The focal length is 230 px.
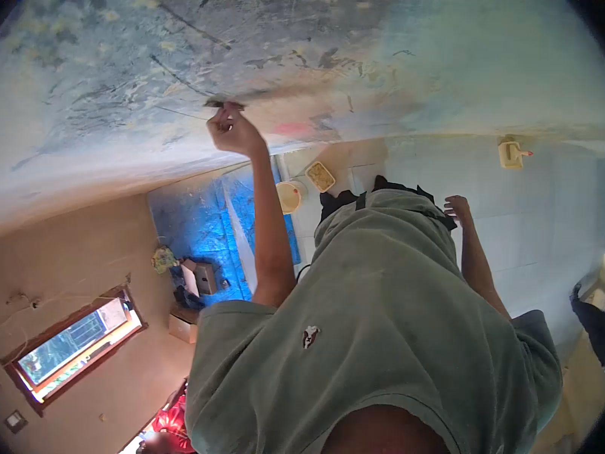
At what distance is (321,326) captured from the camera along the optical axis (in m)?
0.220

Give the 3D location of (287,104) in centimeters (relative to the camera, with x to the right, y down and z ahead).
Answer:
(-3.1, -27.3, 46.7)

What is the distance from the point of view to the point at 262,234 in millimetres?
405

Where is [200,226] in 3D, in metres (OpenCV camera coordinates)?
(-0.826, -0.006, 1.769)

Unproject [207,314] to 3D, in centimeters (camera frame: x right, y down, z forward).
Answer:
(-12.8, 11.8, 28.0)

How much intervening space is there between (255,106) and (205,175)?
134.0 centimetres

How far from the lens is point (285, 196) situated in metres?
1.339

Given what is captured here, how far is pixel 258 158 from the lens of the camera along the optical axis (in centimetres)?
40.7

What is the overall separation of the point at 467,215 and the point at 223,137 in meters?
0.593

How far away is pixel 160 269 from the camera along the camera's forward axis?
1.941 m

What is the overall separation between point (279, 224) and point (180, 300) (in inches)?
93.87

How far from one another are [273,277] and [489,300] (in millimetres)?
384

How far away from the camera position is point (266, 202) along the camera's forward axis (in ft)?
1.342

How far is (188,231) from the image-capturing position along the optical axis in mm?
1821

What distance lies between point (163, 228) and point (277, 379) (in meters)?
2.181

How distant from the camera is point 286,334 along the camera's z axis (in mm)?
222

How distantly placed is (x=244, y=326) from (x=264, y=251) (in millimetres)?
163

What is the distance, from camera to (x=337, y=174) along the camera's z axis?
1.368 meters
